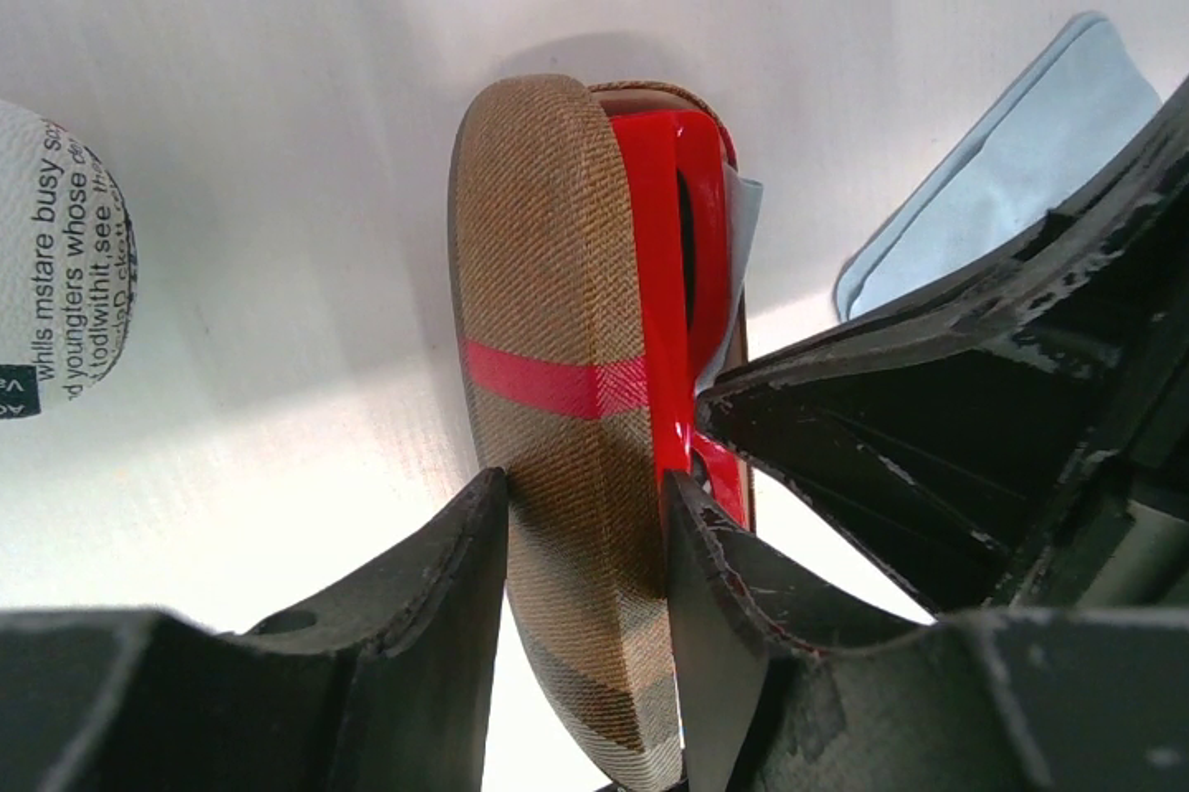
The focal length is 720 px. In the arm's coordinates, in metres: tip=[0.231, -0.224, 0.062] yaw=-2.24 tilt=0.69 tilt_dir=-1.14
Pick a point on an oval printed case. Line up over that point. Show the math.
Oval printed case: at (4, 248)
Going straight down, the gripper lands at: (583, 484)
Error right in the image ≈ -0.097 m
Error up in the image ≈ 0.051 m
Image right, in the arm's axes = (cos(yaw), sin(yaw)) = (cos(-2.24), sin(-2.24)) = (-0.620, -0.784)
Image up, in the arm's axes = (-sin(yaw), cos(yaw)) = (0.784, -0.620)
Move = error right * image right + error up * image up = -0.097 * (-0.620, -0.784) + 0.051 * (0.784, -0.620) = (0.100, 0.044) m
Goal = tip + move = (0.231, -0.224) + (0.100, 0.044) = (0.331, -0.180) m
Distance to move = sqrt(0.100^2 + 0.044^2) = 0.109 m
Lined up already (within 0.02 m)? 0.109 >= 0.02, so no
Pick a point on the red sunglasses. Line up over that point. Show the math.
Red sunglasses: at (672, 231)
Going straight down, the gripper lands at: (583, 484)
Error right in the image ≈ 0.027 m
Error up in the image ≈ 0.050 m
Image right, in the arm's axes = (cos(yaw), sin(yaw)) = (cos(-2.24), sin(-2.24)) = (-0.620, -0.784)
Image up, in the arm's axes = (-sin(yaw), cos(yaw)) = (0.784, -0.620)
Move = error right * image right + error up * image up = 0.027 * (-0.620, -0.784) + 0.050 * (0.784, -0.620) = (0.022, -0.052) m
Goal = tip + move = (0.231, -0.224) + (0.022, -0.052) = (0.253, -0.276) m
Distance to move = sqrt(0.022^2 + (-0.052)^2) = 0.056 m
Lined up already (within 0.02 m)? 0.056 >= 0.02, so no
